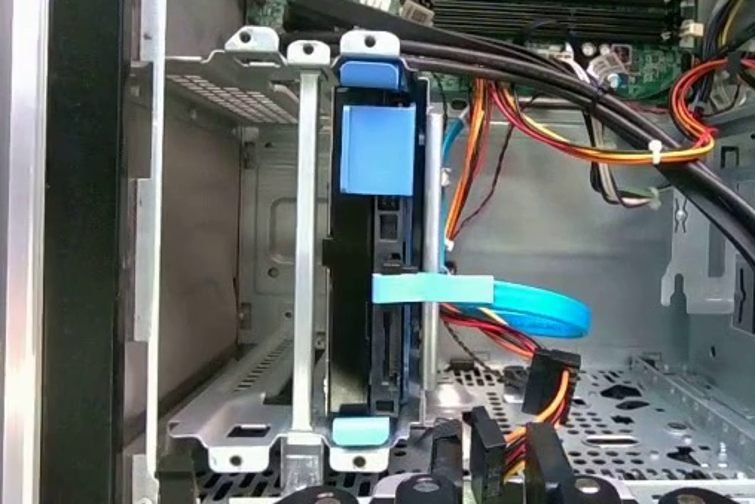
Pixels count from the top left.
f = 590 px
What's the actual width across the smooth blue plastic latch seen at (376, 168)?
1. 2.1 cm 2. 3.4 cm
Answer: 1
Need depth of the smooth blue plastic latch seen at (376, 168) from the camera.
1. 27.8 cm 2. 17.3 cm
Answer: 2
